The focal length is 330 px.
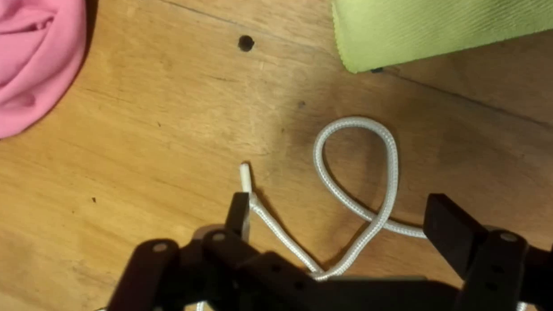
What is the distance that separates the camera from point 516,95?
0.174 metres

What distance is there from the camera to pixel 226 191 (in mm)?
235

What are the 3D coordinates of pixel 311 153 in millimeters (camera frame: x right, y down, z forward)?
(23, -1, 210)

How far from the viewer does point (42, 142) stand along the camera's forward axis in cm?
25.9

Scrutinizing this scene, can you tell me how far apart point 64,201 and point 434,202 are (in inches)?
11.01

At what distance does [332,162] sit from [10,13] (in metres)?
0.217

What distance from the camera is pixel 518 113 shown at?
0.176 m

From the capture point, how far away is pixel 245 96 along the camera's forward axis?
0.208 meters

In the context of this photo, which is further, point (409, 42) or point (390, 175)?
point (390, 175)

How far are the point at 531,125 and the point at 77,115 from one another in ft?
0.958

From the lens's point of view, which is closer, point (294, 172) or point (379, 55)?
point (379, 55)

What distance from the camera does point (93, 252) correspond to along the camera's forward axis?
287mm

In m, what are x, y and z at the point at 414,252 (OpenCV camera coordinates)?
(0.091, 0.064, 0.215)

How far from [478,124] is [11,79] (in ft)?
0.952

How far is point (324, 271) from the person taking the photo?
235 millimetres

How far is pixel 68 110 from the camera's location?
0.243 metres

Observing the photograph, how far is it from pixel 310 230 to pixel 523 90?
14.8 centimetres

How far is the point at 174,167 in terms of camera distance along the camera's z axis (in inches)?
9.38

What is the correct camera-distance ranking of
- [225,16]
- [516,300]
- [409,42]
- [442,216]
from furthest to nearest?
1. [225,16]
2. [409,42]
3. [442,216]
4. [516,300]

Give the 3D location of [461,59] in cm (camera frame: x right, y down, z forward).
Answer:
(9.8, -5.1, 17.4)

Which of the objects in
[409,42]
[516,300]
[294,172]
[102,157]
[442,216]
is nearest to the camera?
[516,300]

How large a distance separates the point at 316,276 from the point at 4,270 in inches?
12.41

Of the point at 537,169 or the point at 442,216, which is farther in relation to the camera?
the point at 537,169
